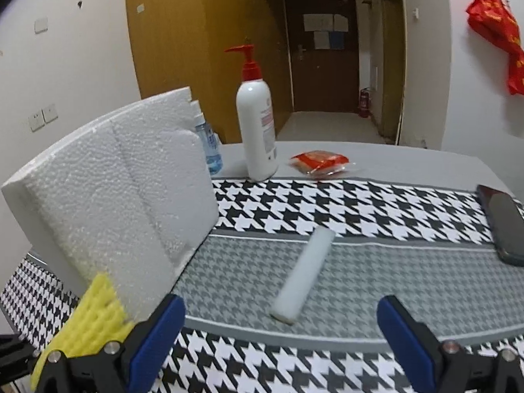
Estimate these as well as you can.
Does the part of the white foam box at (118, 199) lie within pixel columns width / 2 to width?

No.

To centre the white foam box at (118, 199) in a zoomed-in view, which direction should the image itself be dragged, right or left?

Right.

